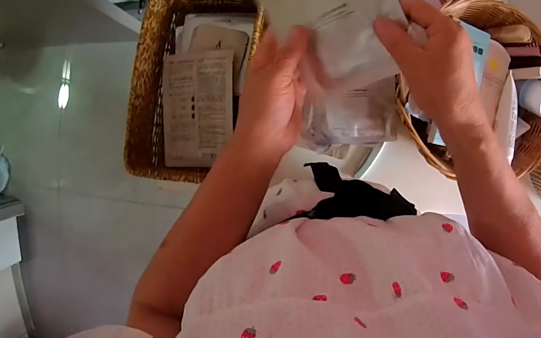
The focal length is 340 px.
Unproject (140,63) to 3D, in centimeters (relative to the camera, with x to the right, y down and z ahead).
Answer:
(-18.3, -14.0, 43.0)

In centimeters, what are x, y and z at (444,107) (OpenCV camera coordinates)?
(12.5, -4.7, 22.5)

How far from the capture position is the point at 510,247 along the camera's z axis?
0.741 feet

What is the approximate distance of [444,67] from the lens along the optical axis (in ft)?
0.711

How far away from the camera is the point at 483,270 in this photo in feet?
0.617

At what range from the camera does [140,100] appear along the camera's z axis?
449 mm

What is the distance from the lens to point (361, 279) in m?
0.217

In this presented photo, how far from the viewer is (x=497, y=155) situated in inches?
8.86

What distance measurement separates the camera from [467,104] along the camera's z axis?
218 mm

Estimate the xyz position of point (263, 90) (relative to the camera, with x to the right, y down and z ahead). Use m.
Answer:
(-0.008, -0.064, 0.276)

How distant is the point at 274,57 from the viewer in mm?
276

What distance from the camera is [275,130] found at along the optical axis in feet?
0.913
